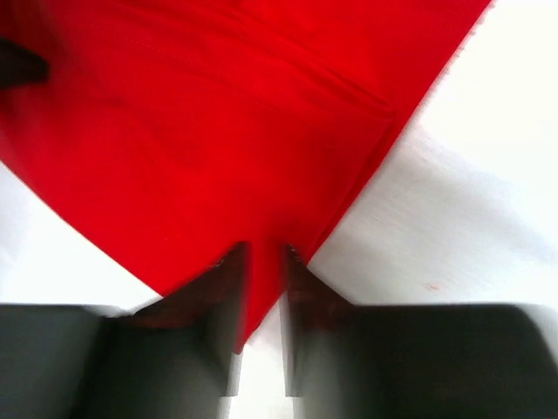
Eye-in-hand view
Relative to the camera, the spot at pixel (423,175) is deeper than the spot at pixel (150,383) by 9.0 centimeters.
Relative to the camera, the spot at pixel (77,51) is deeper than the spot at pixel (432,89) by 5.1 centimeters.
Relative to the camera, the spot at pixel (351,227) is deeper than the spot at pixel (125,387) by 11.9 centimeters.
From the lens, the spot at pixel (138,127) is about 18.4 centimeters away.
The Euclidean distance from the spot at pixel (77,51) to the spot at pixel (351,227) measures 17.1 centimeters.
